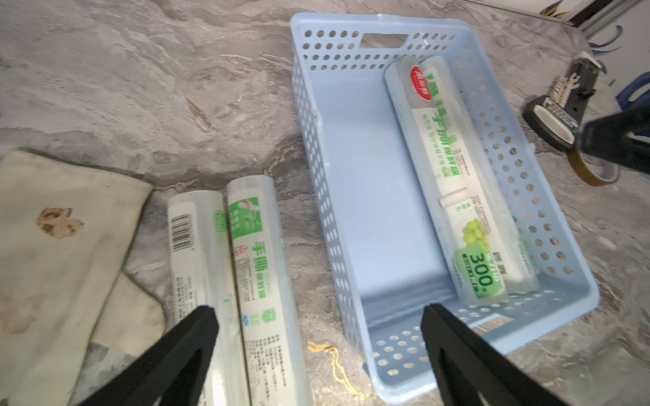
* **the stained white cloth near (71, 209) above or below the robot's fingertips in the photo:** above
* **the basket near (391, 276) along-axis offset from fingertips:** 134 millimeters
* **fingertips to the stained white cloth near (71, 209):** 258 millimeters
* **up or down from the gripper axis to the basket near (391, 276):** down
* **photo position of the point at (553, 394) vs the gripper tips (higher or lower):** lower
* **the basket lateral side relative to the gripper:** right
